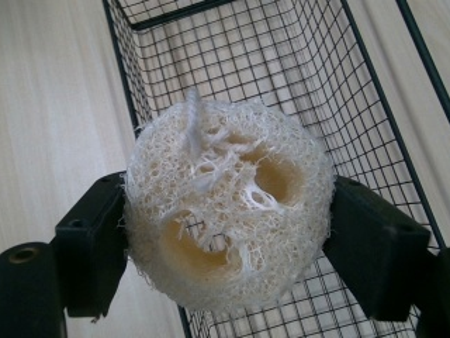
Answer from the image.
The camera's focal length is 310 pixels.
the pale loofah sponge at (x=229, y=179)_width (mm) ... 52
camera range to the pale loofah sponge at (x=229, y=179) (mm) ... 71
